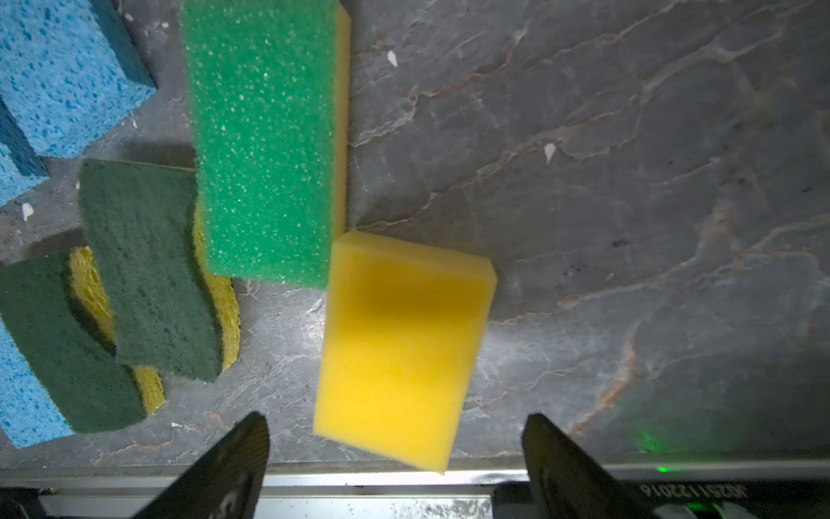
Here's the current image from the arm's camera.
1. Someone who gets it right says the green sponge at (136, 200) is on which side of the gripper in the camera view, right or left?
left
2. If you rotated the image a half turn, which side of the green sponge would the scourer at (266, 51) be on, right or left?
left
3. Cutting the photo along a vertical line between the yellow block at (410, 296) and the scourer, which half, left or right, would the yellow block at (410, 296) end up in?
right
